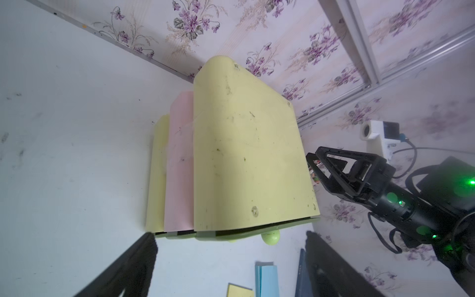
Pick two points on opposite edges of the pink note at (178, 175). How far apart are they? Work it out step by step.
True size ≈ 18.0 cm
Edges: (178, 95), (178, 230)
Apparent size = 230 - 95 = 135 px
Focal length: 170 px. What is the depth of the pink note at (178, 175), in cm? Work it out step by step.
Depth = focal length * true size / apparent size = 170 * 18.0 / 135 = 22.7 cm
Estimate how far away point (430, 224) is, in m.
0.242
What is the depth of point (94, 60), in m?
0.328
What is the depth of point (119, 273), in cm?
6.3
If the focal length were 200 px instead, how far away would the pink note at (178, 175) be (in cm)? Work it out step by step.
Depth = focal length * true size / apparent size = 200 * 18.0 / 135 = 26.7 cm
